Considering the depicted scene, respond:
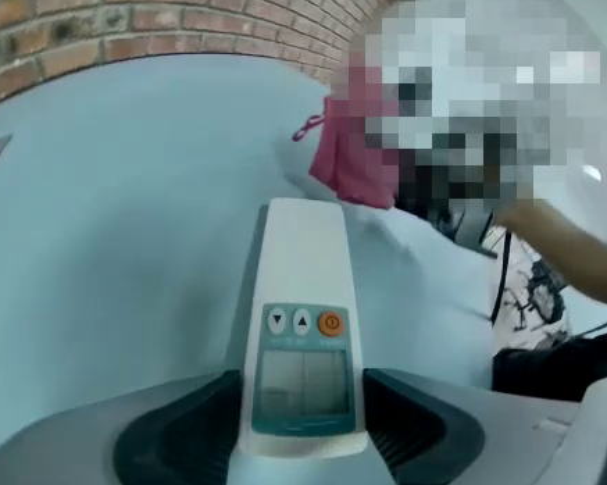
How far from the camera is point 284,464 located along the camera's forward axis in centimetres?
7.4

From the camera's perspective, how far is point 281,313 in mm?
95

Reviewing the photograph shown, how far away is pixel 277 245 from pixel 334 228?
3.6cm

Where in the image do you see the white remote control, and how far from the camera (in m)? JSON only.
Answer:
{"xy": [302, 335], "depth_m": 0.090}

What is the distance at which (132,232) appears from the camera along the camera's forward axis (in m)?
0.109

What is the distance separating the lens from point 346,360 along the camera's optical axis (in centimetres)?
8.5

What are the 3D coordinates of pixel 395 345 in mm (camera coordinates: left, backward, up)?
(-70, -139, -76)

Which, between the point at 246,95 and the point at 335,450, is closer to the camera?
the point at 335,450

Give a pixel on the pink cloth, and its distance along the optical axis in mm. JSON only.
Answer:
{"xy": [343, 154], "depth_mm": 165}

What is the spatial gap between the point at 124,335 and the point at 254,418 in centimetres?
7.4

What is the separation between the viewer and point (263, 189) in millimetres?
177

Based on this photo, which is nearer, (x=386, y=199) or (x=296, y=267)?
(x=296, y=267)

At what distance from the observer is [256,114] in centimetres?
26.3

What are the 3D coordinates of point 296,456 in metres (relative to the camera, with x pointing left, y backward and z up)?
(0.003, -0.058, -0.084)

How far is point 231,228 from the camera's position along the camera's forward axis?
0.461ft

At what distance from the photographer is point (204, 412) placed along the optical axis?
5.1 centimetres

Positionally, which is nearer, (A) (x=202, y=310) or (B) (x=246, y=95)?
(A) (x=202, y=310)

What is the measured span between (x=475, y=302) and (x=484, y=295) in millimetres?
41

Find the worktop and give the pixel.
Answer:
(88, 282)

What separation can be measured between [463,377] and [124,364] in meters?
0.264
